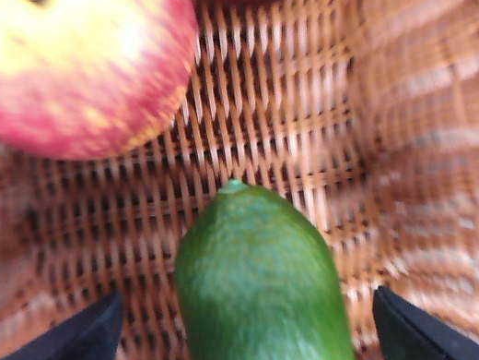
[INFO] lateral and vertical TCP move to the wicker basket at <335, 135>: right 3.3 cm and up 3.6 cm
[INFO] the red-yellow apple at <68, 61> left/right of gripper: left
[INFO] the wicker basket at <335, 135> forward distance from tips along the gripper's pointing direction: 6.2 cm
[INFO] fingertip-to-dark green avocado at <266, 310> distance: 1.0 cm
[INFO] Image up/down needed from the gripper axis for the red-yellow apple at <68, 61>: up
